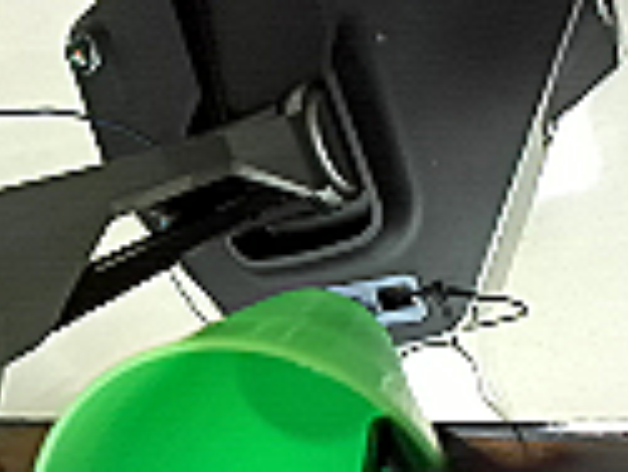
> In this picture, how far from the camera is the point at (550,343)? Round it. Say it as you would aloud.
seventy-six centimetres
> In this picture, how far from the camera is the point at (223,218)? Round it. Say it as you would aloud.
thirty-nine centimetres
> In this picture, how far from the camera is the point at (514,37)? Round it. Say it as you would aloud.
thirty-nine centimetres
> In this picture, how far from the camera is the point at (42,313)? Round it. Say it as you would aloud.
twenty-three centimetres
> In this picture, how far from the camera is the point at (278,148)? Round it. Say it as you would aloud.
thirty-nine centimetres
